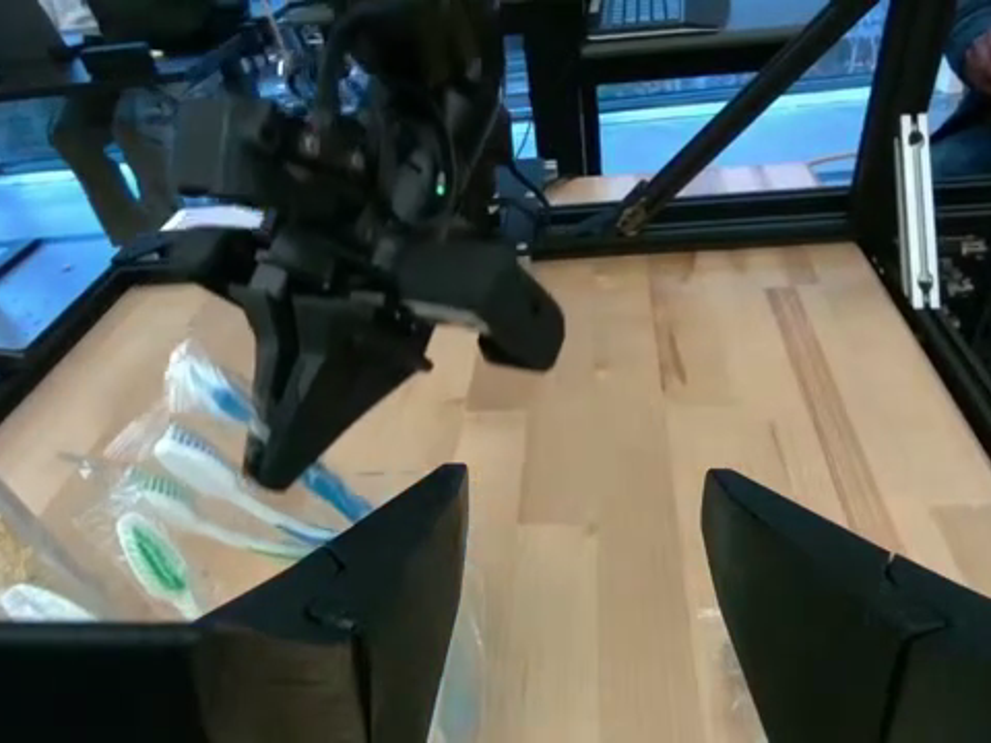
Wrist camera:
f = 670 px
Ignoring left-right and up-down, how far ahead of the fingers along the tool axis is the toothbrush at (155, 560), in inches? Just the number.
3.2
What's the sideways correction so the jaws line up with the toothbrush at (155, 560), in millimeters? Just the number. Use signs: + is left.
128
